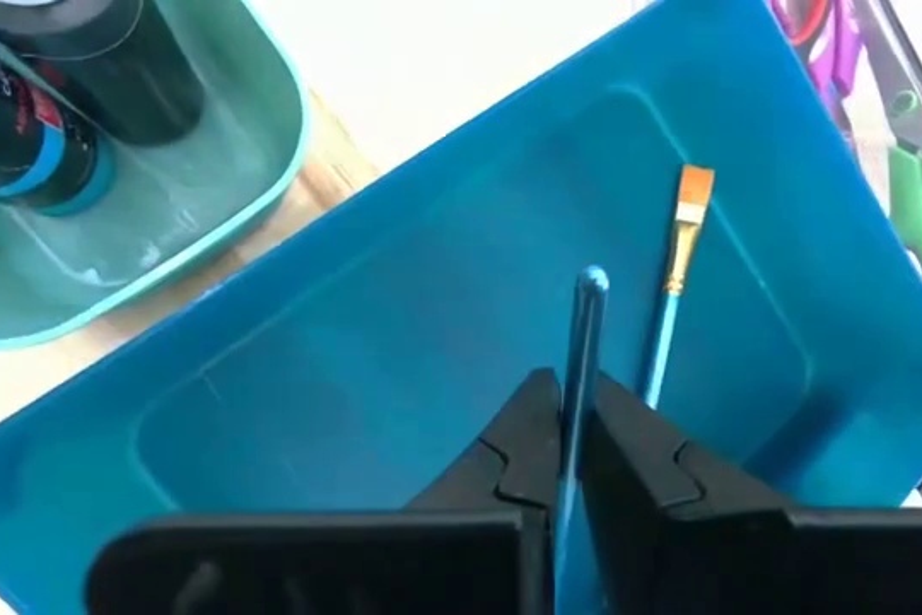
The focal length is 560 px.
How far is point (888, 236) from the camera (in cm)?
19.6
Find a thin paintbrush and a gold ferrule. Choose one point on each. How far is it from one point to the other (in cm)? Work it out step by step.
Thin paintbrush: pixel (695, 180), depth ≈ 23.9 cm
Gold ferrule: pixel (685, 238), depth ≈ 23.6 cm
Difference in the image plane ≈ 2.6 cm
Depth difference = 23.9 - 23.6 = 0.3 cm
Distance = sqrt(difference in the image plane^2 + depth difference^2) = sqrt(2.6^2 + 0.3^2) = 2.6 cm
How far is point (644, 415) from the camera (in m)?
0.083
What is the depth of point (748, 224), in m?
0.243
